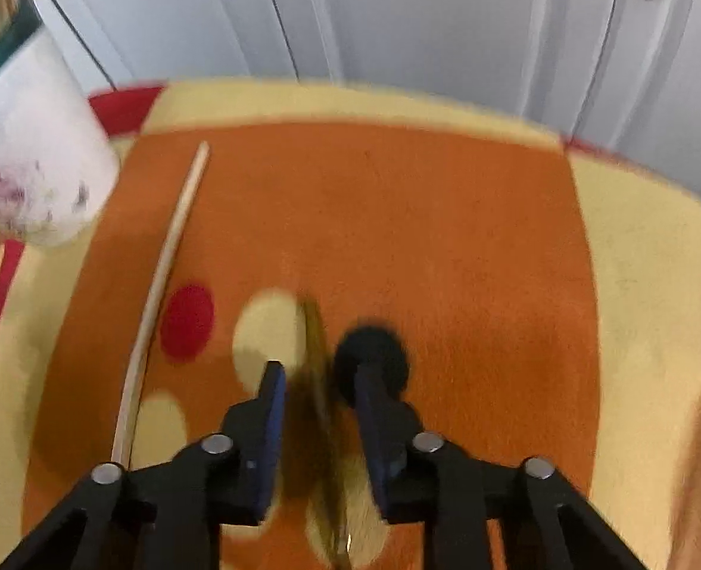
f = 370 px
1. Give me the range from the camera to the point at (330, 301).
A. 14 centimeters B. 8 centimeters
A.
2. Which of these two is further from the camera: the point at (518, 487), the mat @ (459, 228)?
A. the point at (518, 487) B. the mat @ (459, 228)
B.
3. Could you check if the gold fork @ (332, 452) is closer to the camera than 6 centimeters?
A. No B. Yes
A.
